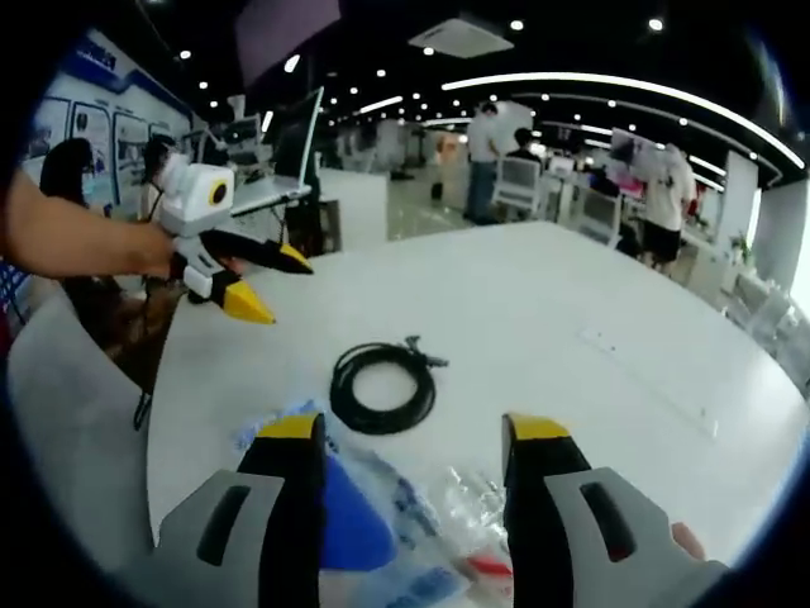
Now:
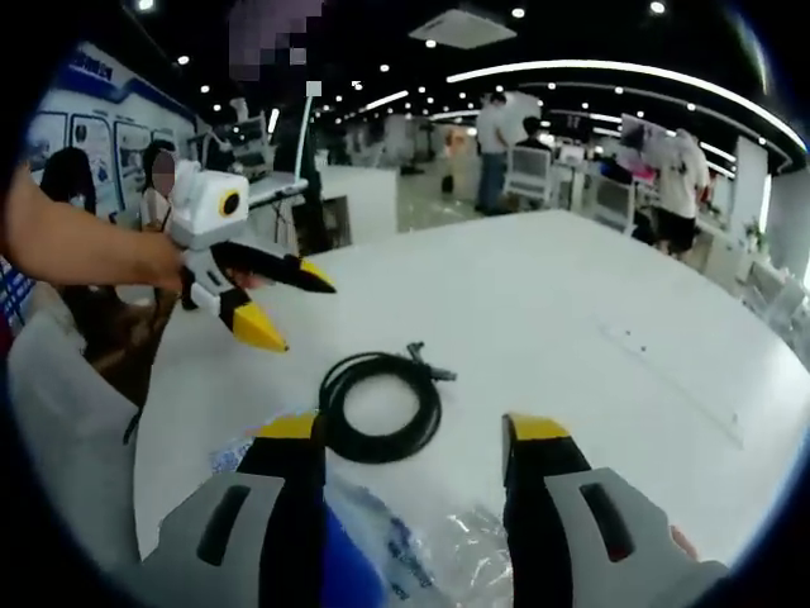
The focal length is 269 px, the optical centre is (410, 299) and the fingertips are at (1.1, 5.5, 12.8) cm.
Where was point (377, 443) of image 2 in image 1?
[381, 419]
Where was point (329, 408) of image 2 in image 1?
[339, 388]
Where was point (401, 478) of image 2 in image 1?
[404, 444]
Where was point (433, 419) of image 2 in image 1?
[428, 399]
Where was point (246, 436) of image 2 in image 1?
[261, 416]
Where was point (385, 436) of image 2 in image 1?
[388, 411]
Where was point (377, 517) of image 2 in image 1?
[385, 476]
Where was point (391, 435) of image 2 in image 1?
[394, 410]
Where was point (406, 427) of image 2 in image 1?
[406, 404]
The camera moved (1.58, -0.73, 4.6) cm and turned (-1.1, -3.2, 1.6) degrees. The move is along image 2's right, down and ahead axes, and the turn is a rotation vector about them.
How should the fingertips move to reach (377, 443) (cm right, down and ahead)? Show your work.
In image 1: (381, 419)
Lens distortion: too large to triangulate
Depth ≈ 18.2 cm
Right of the camera ≈ -2.5 cm
Down from the camera ≈ 11.0 cm
Offset = (right, down, depth) - fingertips = (-2.5, 11.0, 18.2) - (1.1, 5.5, 12.8) = (-3.6, 5.5, 5.4) cm
Is that point where the fingertips would close? no
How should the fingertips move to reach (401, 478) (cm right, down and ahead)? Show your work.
In image 1: (404, 444)
Lens distortion: too large to triangulate
Depth ≈ 16.4 cm
Right of the camera ≈ -0.6 cm
Down from the camera ≈ 13.0 cm
Offset = (right, down, depth) - fingertips = (-0.6, 13.0, 16.4) - (1.1, 5.5, 12.8) = (-1.7, 7.5, 3.6) cm
Is that point where the fingertips would close? no
